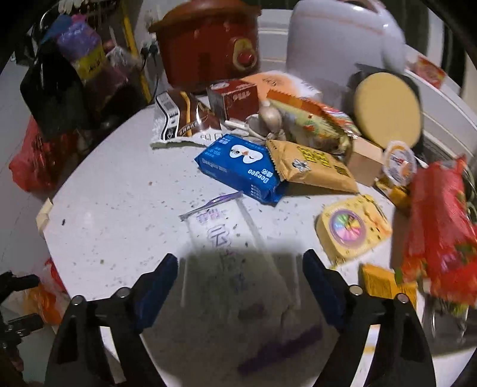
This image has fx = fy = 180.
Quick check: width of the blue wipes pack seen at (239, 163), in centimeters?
4.6 cm
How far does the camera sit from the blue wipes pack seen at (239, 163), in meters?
It's roughly 0.149 m from the lens.
